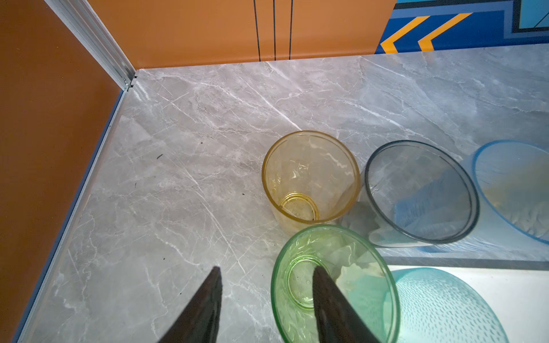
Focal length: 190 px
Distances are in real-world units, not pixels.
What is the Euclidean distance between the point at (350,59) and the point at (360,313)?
45.0 centimeters or so.
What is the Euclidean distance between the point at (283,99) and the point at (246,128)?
9.7 centimeters or so.
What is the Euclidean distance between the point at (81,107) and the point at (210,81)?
26.3 centimeters or so.
